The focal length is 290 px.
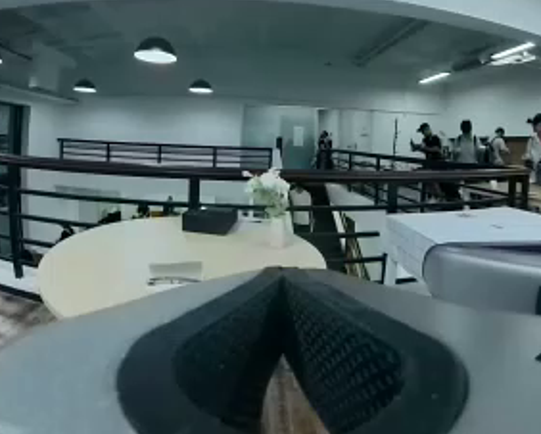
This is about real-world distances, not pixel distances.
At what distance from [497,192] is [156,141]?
21.558 ft

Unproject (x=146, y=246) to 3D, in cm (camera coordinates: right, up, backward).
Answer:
(-46.5, -12.7, -109.2)

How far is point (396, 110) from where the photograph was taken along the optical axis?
20.956 ft

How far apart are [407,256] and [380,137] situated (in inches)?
235.02

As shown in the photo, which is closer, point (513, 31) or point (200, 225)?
point (200, 225)

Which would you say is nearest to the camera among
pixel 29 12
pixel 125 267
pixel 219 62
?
pixel 125 267

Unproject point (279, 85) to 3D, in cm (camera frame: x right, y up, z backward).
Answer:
(18.5, 288.4, -594.0)

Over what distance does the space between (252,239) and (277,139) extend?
6026 mm

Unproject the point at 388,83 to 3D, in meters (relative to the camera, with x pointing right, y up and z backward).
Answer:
(2.902, 3.102, -6.150)

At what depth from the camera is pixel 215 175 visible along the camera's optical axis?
5.518 feet

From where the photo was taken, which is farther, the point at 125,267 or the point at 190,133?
the point at 190,133

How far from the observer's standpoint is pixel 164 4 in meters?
3.45

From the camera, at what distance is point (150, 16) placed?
3812 mm

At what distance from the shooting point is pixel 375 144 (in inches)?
262.94

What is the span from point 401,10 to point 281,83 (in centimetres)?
473.5

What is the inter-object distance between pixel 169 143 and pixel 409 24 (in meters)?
5.71

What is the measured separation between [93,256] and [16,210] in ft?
4.62

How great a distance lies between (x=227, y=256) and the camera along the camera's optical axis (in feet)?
3.54

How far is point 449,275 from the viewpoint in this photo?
0.11 metres

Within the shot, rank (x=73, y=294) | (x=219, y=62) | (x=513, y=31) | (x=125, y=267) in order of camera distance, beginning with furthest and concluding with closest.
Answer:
(x=219, y=62) → (x=513, y=31) → (x=125, y=267) → (x=73, y=294)

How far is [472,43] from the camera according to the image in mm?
4203

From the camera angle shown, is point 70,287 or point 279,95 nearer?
point 70,287

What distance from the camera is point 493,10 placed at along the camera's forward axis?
1.45 m
